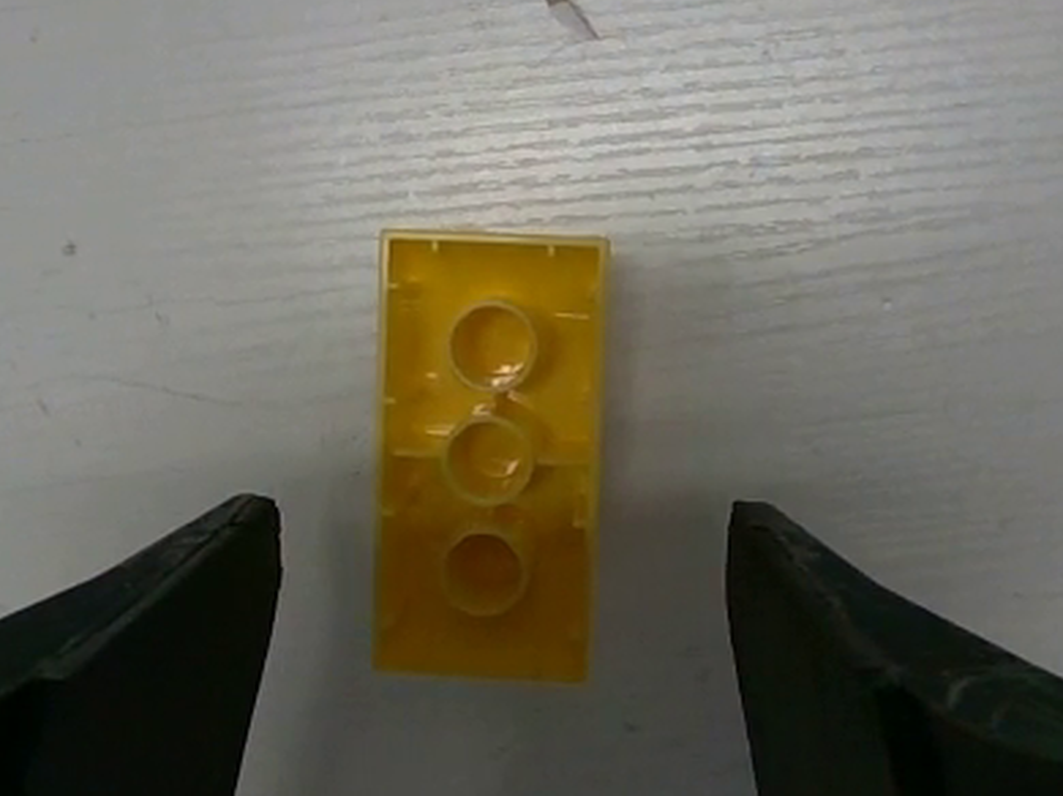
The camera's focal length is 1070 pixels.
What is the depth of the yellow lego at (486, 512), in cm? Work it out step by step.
Actual span ≈ 6.3 cm
Edges: (481, 678), (495, 236)
Apparent span = √((495 - 481)² + (678 - 236)²) = 442 px
Depth = focal length · actual span / apparent span = 1070 · 6.3 / 442 = 15.3 cm
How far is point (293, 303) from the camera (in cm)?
17.3
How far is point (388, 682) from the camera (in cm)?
18.0
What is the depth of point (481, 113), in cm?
16.7
